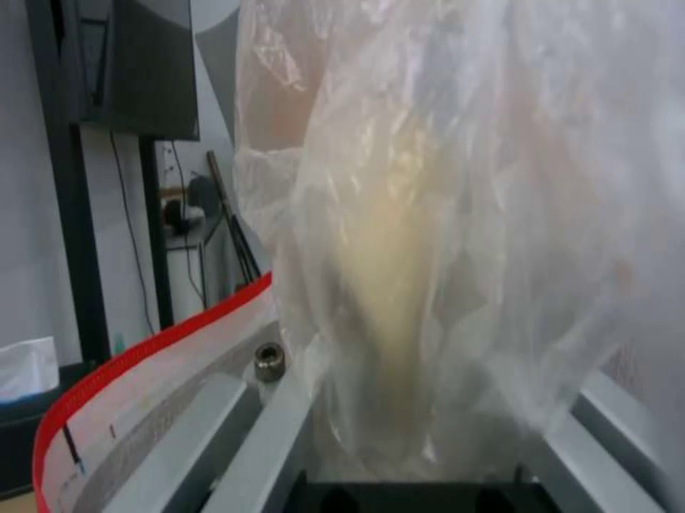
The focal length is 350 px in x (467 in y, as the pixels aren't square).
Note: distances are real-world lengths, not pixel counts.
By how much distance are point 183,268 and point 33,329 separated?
102.2 cm

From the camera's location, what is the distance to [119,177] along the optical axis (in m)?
1.124

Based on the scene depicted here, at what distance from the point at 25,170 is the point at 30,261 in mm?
129

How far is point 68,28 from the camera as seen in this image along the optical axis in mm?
592

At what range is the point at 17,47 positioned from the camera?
63.8 centimetres

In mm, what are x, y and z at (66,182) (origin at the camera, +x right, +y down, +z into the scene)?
(-520, -110, 645)

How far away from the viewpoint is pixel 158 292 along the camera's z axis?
52.27 inches

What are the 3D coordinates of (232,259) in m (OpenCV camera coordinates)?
(-0.824, -0.005, 2.579)

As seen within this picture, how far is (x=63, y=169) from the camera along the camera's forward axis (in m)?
0.639

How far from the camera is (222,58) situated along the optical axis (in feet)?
4.794

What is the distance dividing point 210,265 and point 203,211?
0.246m

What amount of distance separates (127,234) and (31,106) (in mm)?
550

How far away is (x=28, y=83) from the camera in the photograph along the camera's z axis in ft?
2.160

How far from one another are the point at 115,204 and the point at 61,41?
22.46 inches

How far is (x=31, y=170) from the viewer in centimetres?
65.8

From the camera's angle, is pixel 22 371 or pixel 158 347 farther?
pixel 22 371

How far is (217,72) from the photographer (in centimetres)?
151.9

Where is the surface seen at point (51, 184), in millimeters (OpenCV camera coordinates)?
(-596, -117, 701)

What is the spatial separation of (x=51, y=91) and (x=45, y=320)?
1.094 feet
